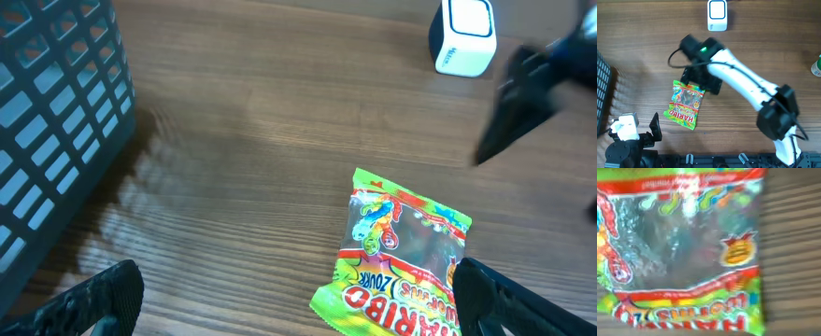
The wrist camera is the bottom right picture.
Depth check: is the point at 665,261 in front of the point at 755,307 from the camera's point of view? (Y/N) Y
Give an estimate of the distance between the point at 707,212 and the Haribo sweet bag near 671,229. 2.4cm
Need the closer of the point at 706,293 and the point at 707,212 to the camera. the point at 707,212
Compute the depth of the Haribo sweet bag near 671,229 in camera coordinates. 18.7cm
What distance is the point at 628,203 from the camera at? 17.8cm
